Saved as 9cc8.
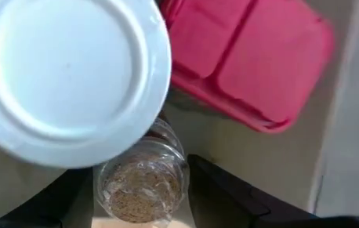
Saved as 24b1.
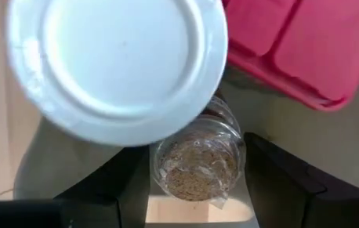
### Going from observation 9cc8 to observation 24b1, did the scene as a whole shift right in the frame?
Yes

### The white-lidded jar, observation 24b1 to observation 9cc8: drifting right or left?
Left

